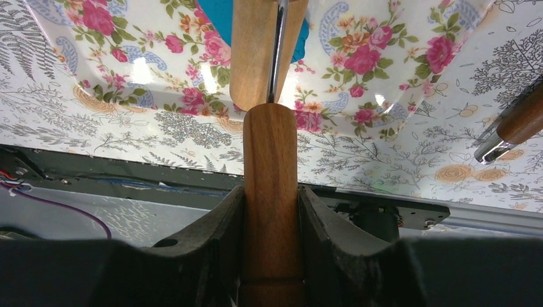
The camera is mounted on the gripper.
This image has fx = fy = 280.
depth of the drum at pixel (255, 52): 0.171 m.
further back: the blue dough at pixel (216, 18) or point (48, 230): Point (48, 230).
measured distance the blue dough at pixel (216, 18) to the drum at pixel (255, 52): 0.048 m.
camera distance difference point (32, 53) vs the pink flowered mat at pixel (384, 57): 0.034 m.
the scraper at pixel (513, 125)/point (250, 209) closer to camera: Point (250, 209).
camera-to-rolling pin at pixel (270, 166) distance: 0.128 m.
point (511, 40) observed depth: 0.191 m.
